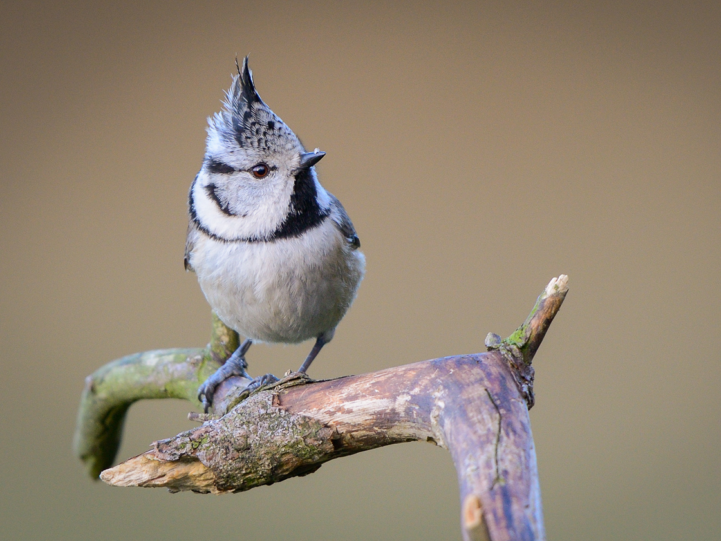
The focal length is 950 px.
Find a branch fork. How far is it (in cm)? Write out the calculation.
Location: (338, 424)
Edge pixels: (79, 424), (530, 427)
Size in pixels = sqrt((530 - 79)^2 + (427 - 424)^2) = 451 px
True size ≈ 12.9 cm
Distance = focal length * true size / size in pixels = 950 * 12.9 / 451 = 27.2 cm
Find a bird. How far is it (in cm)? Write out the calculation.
Location: (268, 235)
Edge pixels: (236, 58), (299, 371)
Size in pixels = sqrt((299 - 236)^2 + (371 - 58)^2) = 319 px
True size ≈ 10.6 cm
Distance = focal length * true size / size in pixels = 950 * 10.6 / 319 = 31.6 cm
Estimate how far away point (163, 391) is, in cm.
38.8
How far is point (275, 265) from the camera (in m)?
0.311
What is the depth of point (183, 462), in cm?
27.7
